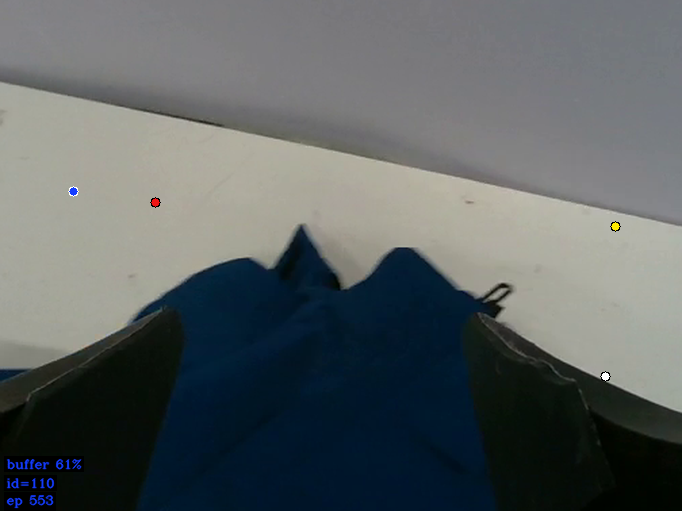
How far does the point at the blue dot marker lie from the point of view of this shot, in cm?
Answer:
52.3 cm.
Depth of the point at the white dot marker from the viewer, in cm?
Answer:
39.5 cm.
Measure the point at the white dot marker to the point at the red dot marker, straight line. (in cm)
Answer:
41.8 cm.
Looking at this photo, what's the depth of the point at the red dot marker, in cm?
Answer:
50.6 cm.
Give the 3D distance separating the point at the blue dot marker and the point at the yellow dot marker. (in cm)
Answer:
50.3 cm.
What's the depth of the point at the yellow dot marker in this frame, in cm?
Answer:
44.3 cm.
